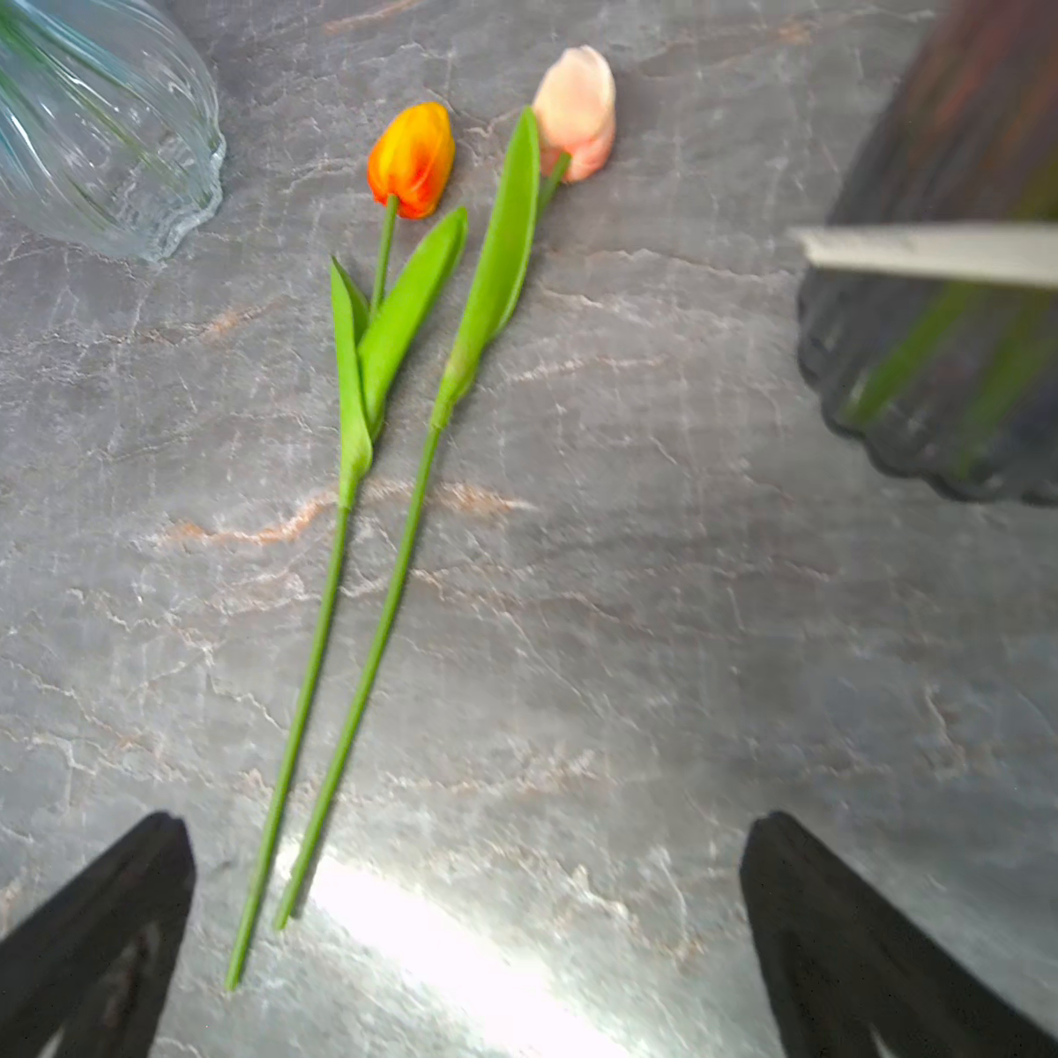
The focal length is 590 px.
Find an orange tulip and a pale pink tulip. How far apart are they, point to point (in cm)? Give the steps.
Orange tulip: at (413, 156), depth ≈ 24.6 cm
Pale pink tulip: at (577, 90), depth ≈ 22.3 cm
Difference across the image ≈ 6.4 cm
Depth difference = 24.6 - 22.3 = 2.3 cm
Straight-line distance = sqrt(difference across the image^2 + depth difference^2) = sqrt(6.4^2 + 2.3^2) = 6.8 cm
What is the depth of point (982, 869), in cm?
15.4
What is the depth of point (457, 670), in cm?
21.4
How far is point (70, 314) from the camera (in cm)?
34.1
